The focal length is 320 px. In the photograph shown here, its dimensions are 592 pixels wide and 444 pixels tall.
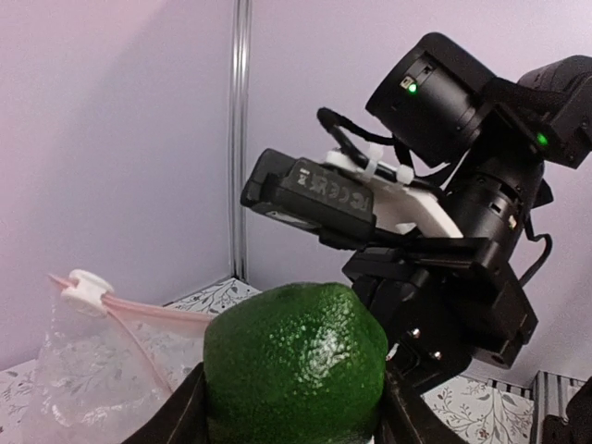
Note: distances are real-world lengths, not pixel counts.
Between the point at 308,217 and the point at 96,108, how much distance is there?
514mm

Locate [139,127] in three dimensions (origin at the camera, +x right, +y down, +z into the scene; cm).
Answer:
(-28.8, -17.0, 52.7)

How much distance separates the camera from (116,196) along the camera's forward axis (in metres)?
0.519

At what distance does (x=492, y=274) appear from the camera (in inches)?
4.07

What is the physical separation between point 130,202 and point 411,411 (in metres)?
0.594

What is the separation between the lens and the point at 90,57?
41.3cm

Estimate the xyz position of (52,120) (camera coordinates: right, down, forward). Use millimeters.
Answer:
(-390, -157, 391)

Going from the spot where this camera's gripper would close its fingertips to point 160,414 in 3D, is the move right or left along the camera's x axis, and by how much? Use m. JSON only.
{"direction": "left", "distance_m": 0.032}

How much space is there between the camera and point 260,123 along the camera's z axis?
0.686m

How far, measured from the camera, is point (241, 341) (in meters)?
0.078

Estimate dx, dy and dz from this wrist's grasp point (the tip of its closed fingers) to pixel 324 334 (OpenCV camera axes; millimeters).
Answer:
(8, -22, -17)

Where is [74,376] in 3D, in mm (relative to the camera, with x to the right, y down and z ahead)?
(-356, 259, 384)

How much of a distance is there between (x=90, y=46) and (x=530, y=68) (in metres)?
0.712

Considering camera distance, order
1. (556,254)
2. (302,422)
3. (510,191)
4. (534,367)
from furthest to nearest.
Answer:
(534,367)
(556,254)
(510,191)
(302,422)

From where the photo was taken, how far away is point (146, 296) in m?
0.606

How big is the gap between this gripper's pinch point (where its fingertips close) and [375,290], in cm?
6.7

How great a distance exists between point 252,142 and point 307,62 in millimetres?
225

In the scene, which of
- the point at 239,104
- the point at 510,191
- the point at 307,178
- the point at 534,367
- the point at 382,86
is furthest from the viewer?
the point at 239,104

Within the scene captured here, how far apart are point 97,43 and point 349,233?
556mm

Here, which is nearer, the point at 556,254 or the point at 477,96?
the point at 477,96

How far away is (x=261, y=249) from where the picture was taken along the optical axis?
29.95 inches

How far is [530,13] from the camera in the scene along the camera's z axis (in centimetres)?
32.0

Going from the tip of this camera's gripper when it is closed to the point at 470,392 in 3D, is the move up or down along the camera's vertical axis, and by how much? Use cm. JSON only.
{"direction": "down", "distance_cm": 23.0}

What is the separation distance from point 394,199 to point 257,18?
0.684m

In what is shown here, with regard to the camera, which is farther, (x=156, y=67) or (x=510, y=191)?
(x=156, y=67)

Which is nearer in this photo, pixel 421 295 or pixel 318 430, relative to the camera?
pixel 318 430

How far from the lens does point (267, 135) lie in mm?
681
